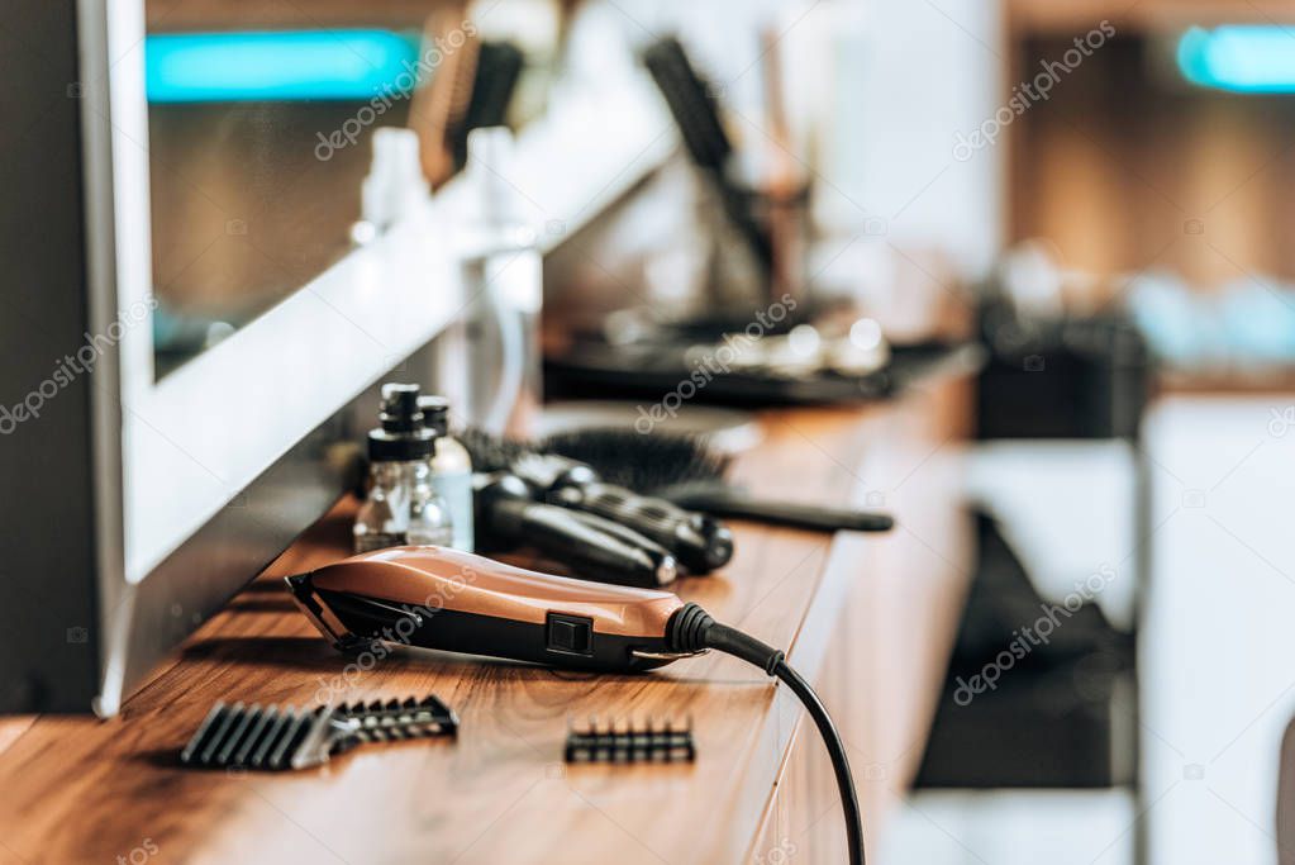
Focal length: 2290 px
true width of the bottle cap at <400, 427> - 3.1 cm
estimated width of the electric hair clipper at <486, 609> - 3.8 cm
nearer of the clear plastic bottle at <401, 479> and the hair styling tool at <696, 479> - The clear plastic bottle
the electric hair clipper at <486, 609> tip-to-tip length - 17.3 cm
longest extent of the clear plastic bottle at <401, 479> - 7.7 cm
